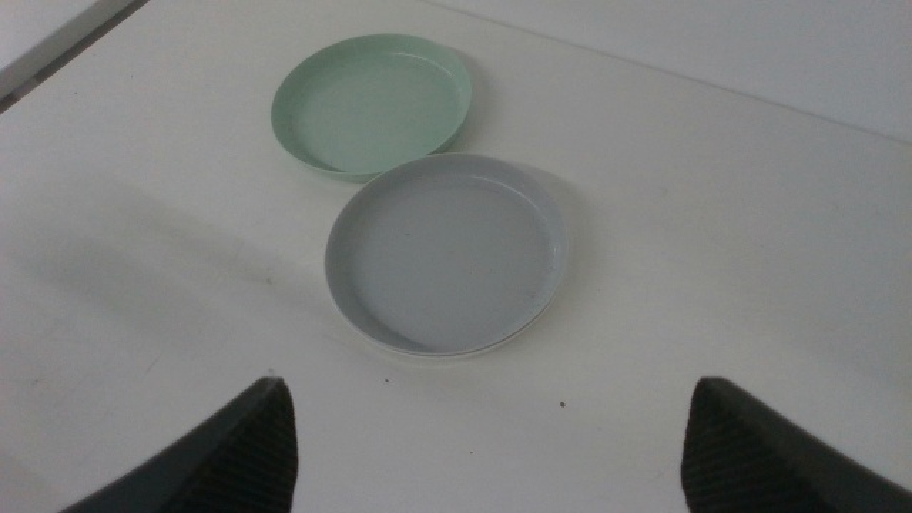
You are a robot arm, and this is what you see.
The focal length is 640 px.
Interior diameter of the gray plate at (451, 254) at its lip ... 7 inches
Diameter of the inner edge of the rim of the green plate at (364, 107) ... 6 inches
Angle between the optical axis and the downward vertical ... 34°
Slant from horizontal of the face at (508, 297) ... 1°
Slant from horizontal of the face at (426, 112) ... 1°
